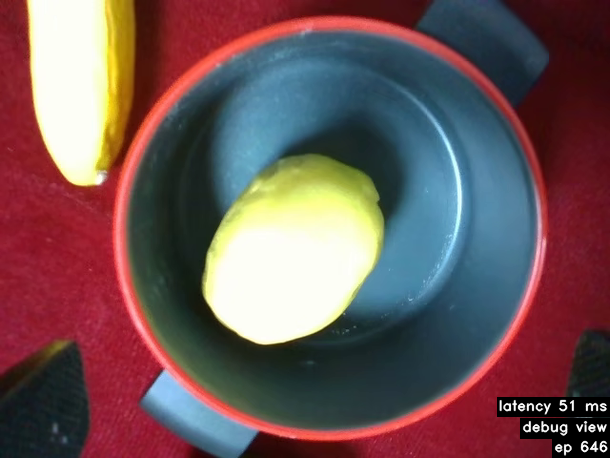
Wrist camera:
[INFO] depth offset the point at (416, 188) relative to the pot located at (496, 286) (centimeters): 4
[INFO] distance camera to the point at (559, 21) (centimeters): 26
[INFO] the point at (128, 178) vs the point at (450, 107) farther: point at (450, 107)
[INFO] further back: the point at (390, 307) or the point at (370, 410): point at (390, 307)
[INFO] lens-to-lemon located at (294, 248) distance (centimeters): 21
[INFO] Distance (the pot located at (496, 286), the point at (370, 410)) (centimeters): 7
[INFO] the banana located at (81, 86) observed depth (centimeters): 23
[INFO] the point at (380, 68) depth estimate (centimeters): 25
